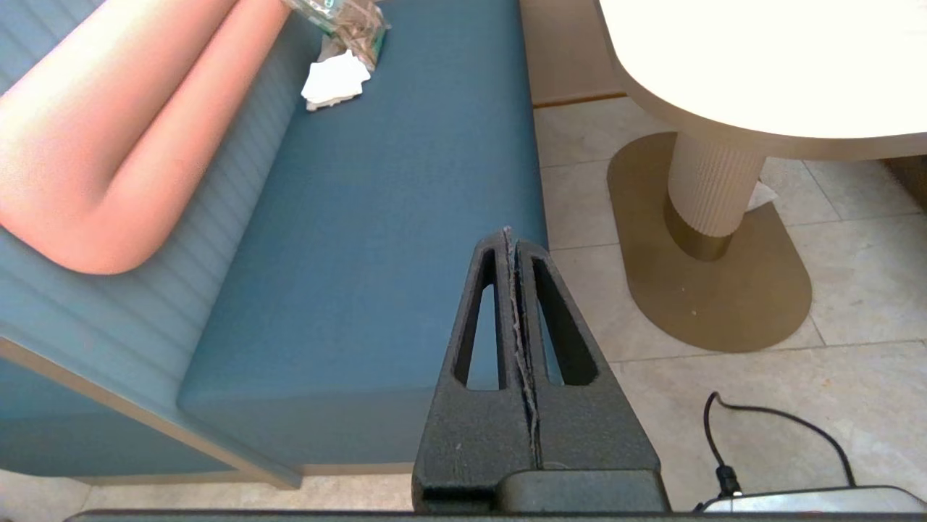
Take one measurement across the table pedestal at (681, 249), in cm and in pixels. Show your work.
True span: about 40.1 cm
Endpoints: (626, 268), (778, 217)
Span in pixels = sqrt((778 - 626)^2 + (268 - 217)^2) = 160 px
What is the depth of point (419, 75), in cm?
105.0
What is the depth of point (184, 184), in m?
0.71
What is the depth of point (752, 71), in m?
0.40
